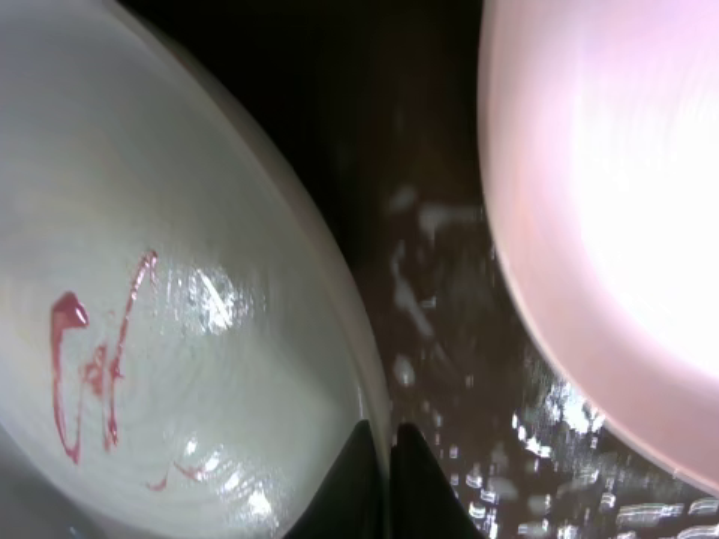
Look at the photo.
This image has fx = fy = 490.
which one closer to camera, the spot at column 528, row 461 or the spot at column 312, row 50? The spot at column 312, row 50
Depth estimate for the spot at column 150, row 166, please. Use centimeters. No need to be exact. Roughly 10 cm
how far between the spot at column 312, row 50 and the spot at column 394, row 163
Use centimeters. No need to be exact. Roughly 3 cm
